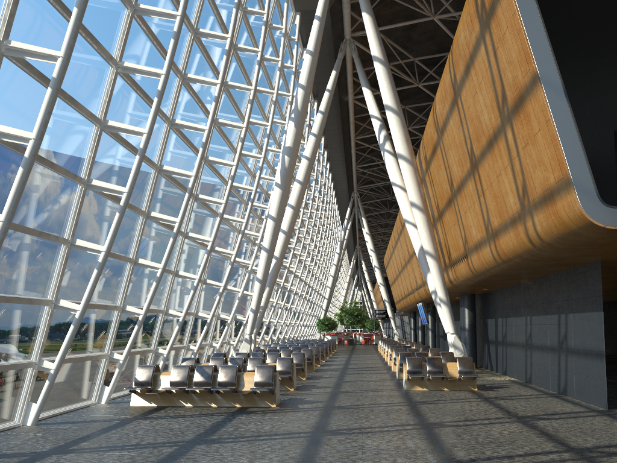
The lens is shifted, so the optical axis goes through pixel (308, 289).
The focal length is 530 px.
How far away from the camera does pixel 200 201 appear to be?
14984 millimetres

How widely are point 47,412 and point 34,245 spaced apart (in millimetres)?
3538

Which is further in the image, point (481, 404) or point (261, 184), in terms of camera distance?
point (261, 184)

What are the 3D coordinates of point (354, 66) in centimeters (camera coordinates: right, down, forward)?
(267, -1289, 3077)

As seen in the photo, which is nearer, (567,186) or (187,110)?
(567,186)

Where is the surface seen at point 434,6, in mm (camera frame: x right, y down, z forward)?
(6178, -13838, 26000)

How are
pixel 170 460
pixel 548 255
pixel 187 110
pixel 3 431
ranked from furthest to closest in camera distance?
pixel 187 110 > pixel 548 255 > pixel 3 431 > pixel 170 460

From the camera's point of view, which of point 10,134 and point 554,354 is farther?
point 554,354

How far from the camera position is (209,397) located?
11.6 m

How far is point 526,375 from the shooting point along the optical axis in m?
16.0

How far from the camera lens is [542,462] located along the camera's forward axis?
660cm

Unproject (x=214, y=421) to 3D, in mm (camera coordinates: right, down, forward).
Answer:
(-1713, 2406, 9652)

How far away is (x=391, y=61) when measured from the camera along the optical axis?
30.9m

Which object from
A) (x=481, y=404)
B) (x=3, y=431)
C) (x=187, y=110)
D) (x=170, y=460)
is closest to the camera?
(x=170, y=460)

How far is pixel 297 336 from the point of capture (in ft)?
154

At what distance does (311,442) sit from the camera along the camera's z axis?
7.87m

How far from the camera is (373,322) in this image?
60.5m

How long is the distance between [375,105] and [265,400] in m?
15.6

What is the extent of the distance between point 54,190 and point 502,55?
306 inches

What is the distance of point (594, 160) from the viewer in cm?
1327

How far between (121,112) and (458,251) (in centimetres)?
1022

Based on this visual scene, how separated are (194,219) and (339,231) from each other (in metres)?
46.0

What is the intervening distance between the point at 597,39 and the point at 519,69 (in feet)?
19.2
